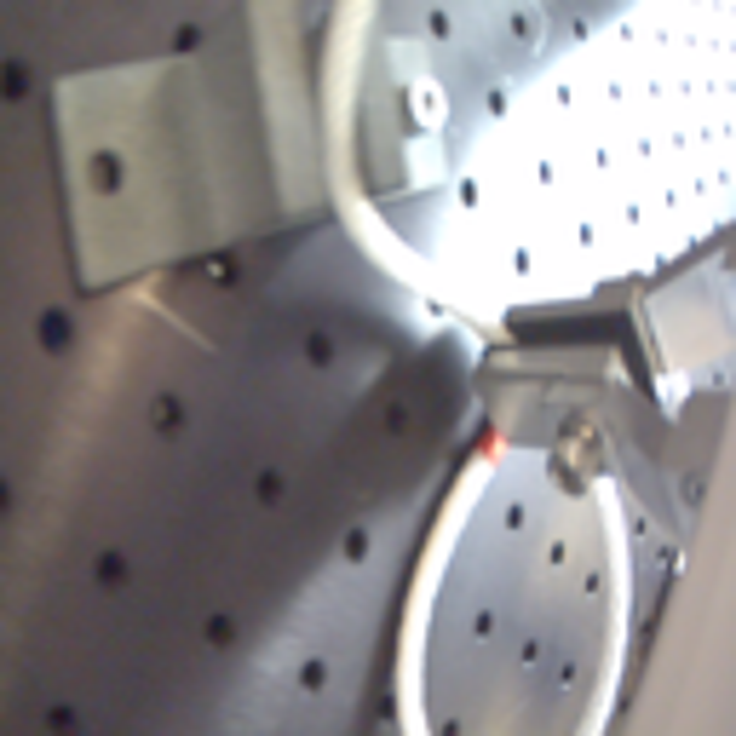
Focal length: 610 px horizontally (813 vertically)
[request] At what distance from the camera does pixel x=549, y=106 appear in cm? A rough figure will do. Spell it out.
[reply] seventeen centimetres
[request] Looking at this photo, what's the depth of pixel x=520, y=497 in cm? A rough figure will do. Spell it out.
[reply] seventeen centimetres
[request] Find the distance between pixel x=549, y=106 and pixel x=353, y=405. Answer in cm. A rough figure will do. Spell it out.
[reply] ten centimetres
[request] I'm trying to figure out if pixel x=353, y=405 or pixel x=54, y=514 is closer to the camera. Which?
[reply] pixel x=54, y=514
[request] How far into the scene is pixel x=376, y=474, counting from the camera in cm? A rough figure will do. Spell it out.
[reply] fourteen centimetres
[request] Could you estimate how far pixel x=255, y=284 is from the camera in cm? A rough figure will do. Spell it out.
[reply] twelve centimetres
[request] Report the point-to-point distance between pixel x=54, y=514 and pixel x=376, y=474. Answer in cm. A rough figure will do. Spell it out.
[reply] seven centimetres
